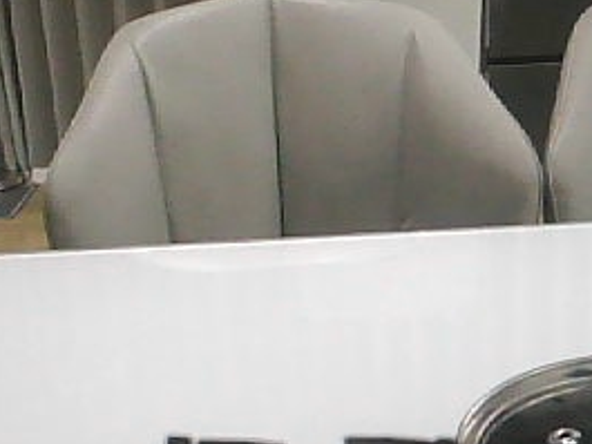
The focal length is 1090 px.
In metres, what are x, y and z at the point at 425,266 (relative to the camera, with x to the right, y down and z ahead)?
(0.096, 0.033, 0.809)

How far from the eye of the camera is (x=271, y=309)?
2.423 feet

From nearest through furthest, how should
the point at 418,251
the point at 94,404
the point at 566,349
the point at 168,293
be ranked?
the point at 94,404 → the point at 566,349 → the point at 168,293 → the point at 418,251

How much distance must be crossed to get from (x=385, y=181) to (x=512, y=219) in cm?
14.4

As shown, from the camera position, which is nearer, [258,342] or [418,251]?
[258,342]

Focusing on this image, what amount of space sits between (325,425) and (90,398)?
139 millimetres

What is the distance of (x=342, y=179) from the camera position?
116.3cm

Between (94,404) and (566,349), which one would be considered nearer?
(94,404)

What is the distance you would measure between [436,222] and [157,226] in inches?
11.24

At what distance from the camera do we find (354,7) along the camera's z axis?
1.184m

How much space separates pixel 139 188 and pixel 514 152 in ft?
1.230

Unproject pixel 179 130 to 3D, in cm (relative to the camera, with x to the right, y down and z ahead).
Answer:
(-12.0, -9.4, 113.7)

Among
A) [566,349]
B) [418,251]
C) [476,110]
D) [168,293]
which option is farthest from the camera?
[476,110]

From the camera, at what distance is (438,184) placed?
1.116 meters

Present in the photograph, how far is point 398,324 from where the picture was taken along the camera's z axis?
70.5 cm

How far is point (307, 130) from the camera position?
3.843 ft

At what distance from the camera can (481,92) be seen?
1.121 m

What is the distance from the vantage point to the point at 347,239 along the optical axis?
0.878 meters

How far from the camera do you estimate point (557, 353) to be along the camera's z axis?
2.148ft

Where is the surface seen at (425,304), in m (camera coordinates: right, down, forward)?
(0.088, 0.056, 0.737)

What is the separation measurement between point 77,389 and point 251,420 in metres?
0.113

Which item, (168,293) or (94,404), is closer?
(94,404)

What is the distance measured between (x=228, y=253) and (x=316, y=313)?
0.141 meters
